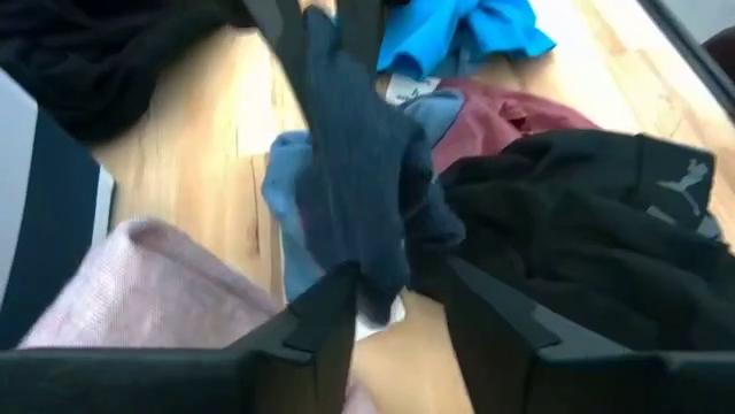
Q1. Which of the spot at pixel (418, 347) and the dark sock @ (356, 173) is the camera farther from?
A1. spot at pixel (418, 347)

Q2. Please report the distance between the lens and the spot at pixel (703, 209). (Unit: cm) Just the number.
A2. 18.8

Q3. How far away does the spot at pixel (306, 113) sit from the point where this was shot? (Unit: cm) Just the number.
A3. 11.3

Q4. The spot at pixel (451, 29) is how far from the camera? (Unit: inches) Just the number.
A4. 12.0

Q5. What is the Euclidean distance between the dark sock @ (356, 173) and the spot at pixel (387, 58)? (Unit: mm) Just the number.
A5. 254

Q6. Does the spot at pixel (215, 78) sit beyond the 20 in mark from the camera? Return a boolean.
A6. false

